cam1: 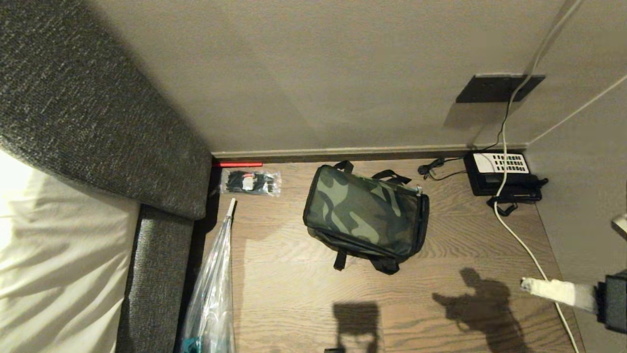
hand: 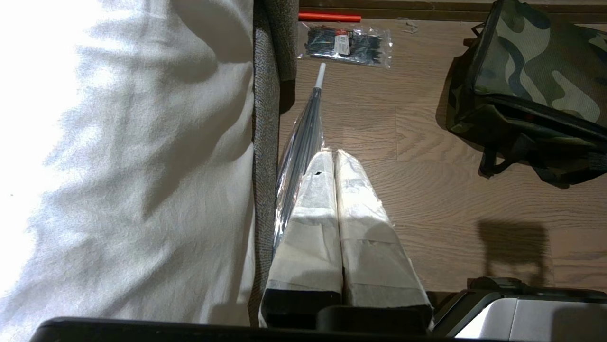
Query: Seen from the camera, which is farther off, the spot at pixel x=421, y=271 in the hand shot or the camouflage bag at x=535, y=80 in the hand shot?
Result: The spot at pixel x=421, y=271 in the hand shot is the farther one.
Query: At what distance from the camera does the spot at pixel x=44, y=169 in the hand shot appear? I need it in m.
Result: About 0.113 m from the camera.
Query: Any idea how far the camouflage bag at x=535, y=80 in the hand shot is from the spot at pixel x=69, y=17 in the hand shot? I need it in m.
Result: Estimated: 0.654 m.
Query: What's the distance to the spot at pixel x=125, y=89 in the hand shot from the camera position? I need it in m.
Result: The camera is 0.143 m from the spot at pixel x=125, y=89 in the hand shot.
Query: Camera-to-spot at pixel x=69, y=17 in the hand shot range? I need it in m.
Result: It's about 0.126 m away.
